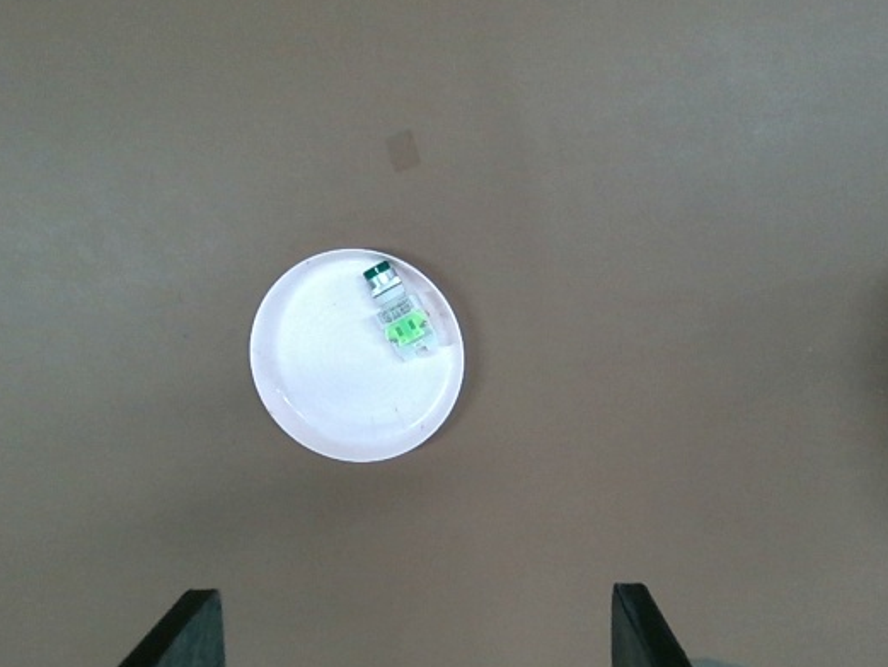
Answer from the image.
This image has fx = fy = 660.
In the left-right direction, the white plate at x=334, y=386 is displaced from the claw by 104 mm to the left.
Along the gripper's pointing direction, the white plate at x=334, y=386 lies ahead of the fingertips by 419 mm.
